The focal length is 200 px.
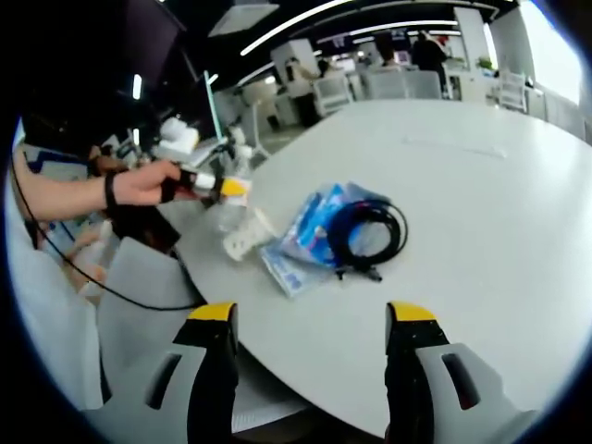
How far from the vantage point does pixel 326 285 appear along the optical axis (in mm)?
245

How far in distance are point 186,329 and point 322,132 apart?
0.763 meters

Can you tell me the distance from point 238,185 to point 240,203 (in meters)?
0.035

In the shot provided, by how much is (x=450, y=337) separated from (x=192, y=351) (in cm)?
22.5

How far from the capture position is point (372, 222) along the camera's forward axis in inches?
11.28

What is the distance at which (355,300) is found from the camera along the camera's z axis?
8.49 inches

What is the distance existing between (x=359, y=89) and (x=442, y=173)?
430.2 cm

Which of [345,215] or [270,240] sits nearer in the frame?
[345,215]

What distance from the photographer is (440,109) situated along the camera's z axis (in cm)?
58.7

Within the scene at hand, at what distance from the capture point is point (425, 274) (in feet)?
0.662

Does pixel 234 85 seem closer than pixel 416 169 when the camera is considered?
No

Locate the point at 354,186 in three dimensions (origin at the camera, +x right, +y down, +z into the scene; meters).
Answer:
(0.086, -0.053, 0.332)

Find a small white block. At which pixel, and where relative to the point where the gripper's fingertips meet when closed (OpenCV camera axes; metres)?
(242, 242), offset (-0.111, -0.014, 0.173)

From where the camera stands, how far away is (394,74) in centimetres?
82.7

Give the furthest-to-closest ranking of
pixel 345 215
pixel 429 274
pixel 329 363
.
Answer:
pixel 345 215 > pixel 429 274 > pixel 329 363

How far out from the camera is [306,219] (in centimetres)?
30.6

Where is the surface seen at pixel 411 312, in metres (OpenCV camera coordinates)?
(0.057, 0.052, 0.086)

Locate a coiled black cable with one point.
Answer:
(370, 231)

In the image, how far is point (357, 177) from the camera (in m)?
0.406
